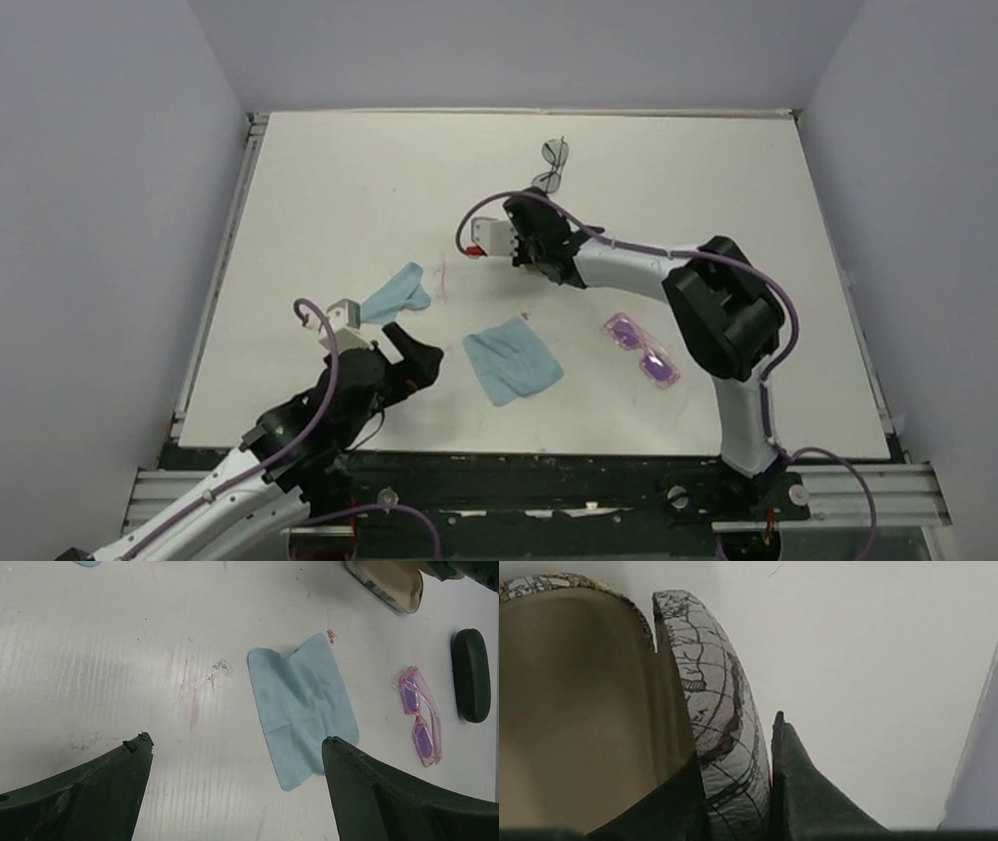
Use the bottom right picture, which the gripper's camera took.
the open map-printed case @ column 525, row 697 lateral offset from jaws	Left 52 millimeters
